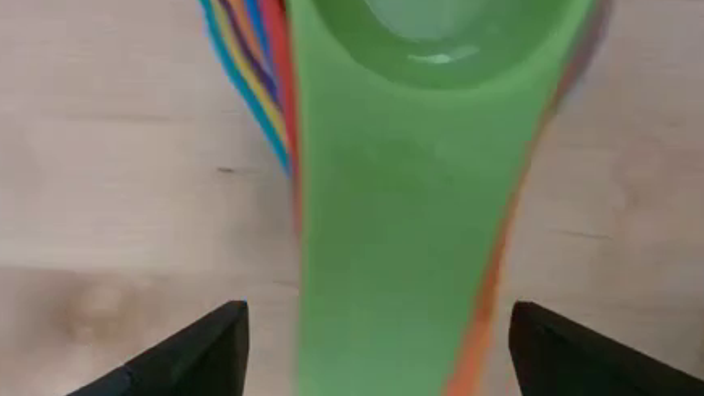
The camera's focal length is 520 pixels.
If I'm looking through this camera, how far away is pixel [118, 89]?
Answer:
~15.5 cm
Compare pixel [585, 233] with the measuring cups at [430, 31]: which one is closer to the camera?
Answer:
The measuring cups at [430, 31]
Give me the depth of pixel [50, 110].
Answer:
~15.4 cm
